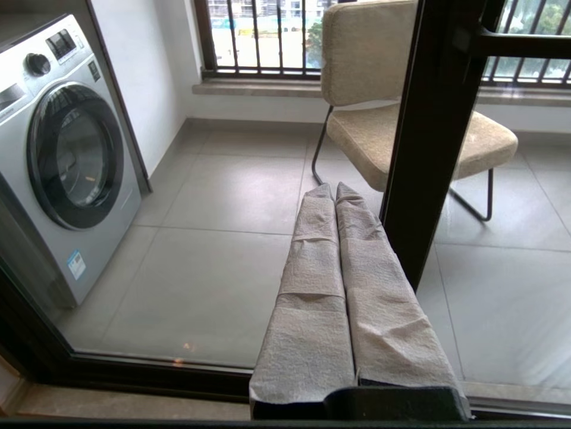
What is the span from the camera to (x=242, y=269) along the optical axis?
148.1 centimetres

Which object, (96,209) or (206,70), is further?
(206,70)

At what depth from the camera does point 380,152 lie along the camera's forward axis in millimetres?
1324

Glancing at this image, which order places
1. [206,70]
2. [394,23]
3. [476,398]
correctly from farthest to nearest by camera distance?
[206,70] > [394,23] > [476,398]

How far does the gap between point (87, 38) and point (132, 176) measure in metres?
0.525

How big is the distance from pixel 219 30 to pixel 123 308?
1.435 meters

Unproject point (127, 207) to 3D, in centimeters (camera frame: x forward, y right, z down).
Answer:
(158.9, -63.6, -2.5)

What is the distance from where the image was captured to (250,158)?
6.489 feet

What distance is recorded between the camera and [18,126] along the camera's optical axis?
103.5cm

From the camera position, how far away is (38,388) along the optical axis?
1.133 m

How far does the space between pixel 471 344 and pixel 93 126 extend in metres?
1.440

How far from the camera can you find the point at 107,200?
142.5 cm

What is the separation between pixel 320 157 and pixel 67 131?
1145 millimetres

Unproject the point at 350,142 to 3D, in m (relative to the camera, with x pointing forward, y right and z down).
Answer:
(1.409, 0.235, -0.258)

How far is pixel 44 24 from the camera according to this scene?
1.159m

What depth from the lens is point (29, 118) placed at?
106.5cm

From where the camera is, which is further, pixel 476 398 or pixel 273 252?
pixel 273 252

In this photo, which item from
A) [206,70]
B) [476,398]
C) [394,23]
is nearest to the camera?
[476,398]

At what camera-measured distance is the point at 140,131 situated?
5.614ft

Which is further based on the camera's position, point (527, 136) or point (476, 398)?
point (527, 136)

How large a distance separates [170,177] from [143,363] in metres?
0.996

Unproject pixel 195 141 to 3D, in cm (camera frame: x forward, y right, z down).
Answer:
(210.0, -47.9, -38.5)

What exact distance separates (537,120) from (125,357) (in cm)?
211.4
